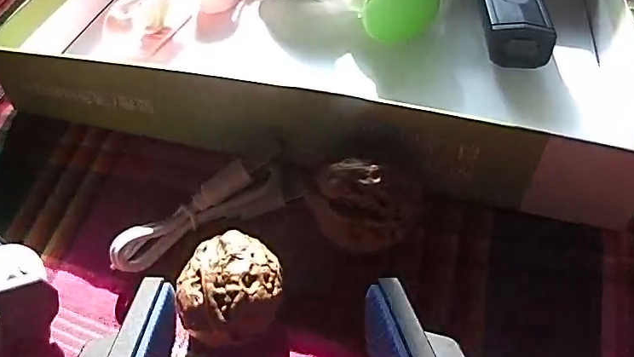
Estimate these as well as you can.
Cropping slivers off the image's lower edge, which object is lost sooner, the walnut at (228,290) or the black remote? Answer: the walnut
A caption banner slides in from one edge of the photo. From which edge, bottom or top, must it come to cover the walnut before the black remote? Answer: bottom
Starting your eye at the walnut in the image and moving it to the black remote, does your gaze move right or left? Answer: right
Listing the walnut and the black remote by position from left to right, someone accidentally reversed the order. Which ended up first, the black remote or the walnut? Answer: the black remote
